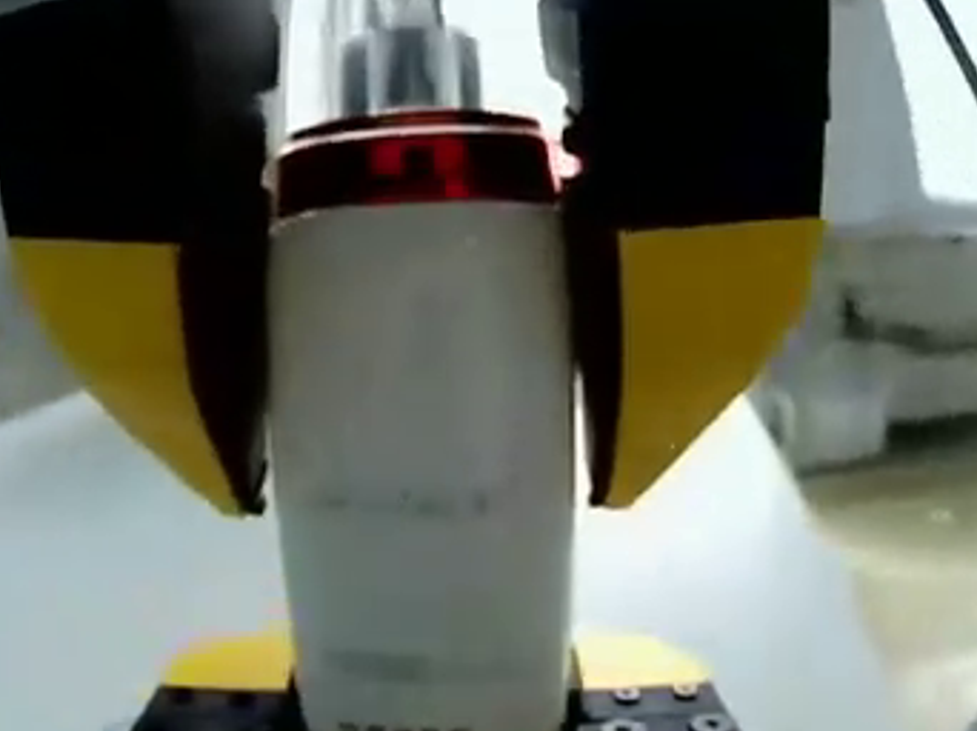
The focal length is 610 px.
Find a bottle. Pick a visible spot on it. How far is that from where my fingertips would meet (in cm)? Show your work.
Where the fingertips would meet: at (399, 610), depth ≈ 12.4 cm
Bottle: at (421, 529), depth ≈ 6.2 cm
Forward = object depth − fingertip depth = 6.2 − 12.4 = -6.2 cm
Right of the fingertips ≈ 0.4 cm
Down from the fingertips ≈ -3.4 cm
Distance = √(forward² + right² + down²) = √((-6.2)² + 0.4² + (-3.4)²) = 7.1 cm
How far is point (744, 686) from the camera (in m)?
0.165
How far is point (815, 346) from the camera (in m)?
1.600
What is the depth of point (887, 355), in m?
1.513
